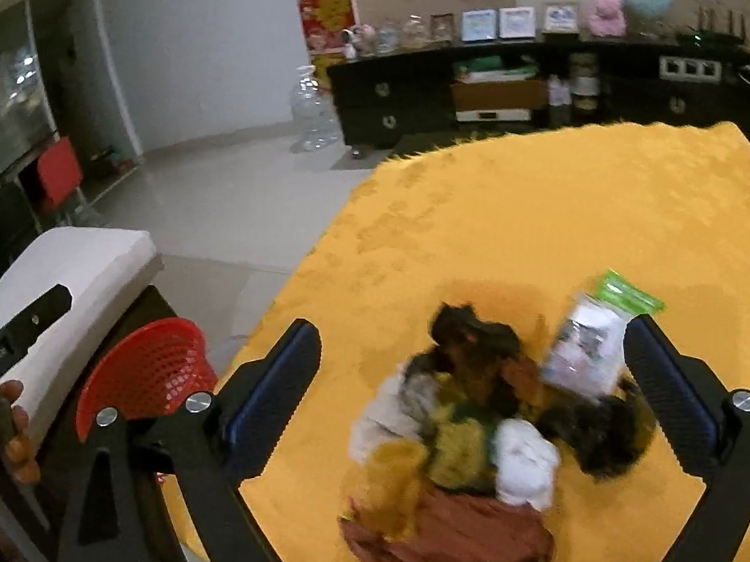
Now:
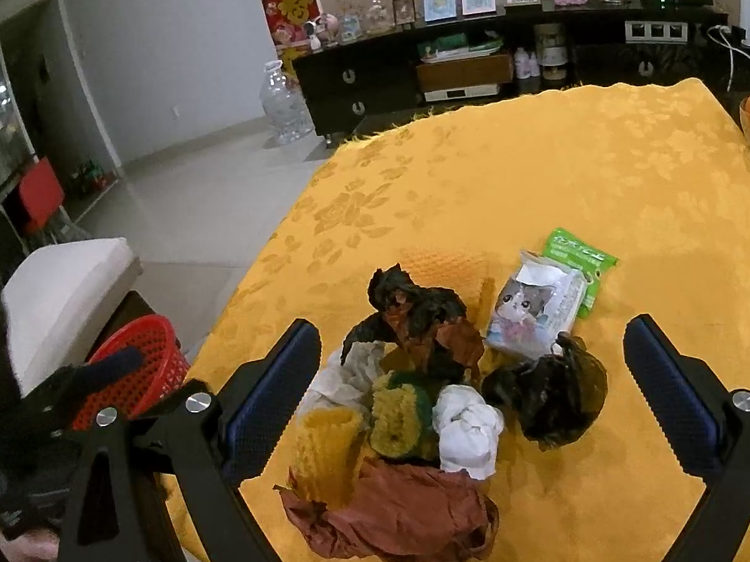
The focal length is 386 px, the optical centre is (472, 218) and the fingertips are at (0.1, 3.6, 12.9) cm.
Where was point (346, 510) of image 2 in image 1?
[410, 540]
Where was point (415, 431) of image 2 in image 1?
[478, 464]
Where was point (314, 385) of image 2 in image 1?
[370, 412]
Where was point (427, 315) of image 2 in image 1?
[491, 351]
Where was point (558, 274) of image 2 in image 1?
[612, 317]
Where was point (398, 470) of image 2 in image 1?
[457, 500]
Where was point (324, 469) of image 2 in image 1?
[387, 500]
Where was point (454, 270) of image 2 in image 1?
[507, 304]
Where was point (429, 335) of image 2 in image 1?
[491, 370]
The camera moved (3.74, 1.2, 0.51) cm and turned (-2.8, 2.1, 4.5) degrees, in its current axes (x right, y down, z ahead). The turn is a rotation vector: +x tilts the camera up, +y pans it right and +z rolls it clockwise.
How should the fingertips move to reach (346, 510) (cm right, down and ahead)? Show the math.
In image 1: (410, 540)
Lens distortion: too large to triangulate
Depth by eye ~ 13.4 cm
Right of the camera ~ -5.9 cm
Down from the camera ~ 13.7 cm
From the fingertips = (right, down, depth) - fingertips = (-5.9, 13.7, 13.4) - (0.1, 3.6, 12.9) = (-6.0, 10.1, 0.5) cm
Between the fingers? no
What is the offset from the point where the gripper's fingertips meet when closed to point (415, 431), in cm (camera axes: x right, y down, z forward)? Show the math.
In image 1: (478, 464)
Lens distortion: too large to triangulate
Depth by eye ~ 18.5 cm
Right of the camera ~ -3.1 cm
Down from the camera ~ 11.6 cm
From the fingertips = (right, down, depth) - fingertips = (-3.1, 11.6, 18.5) - (0.1, 3.6, 12.9) = (-3.2, 8.0, 5.6) cm
Between the fingers? no
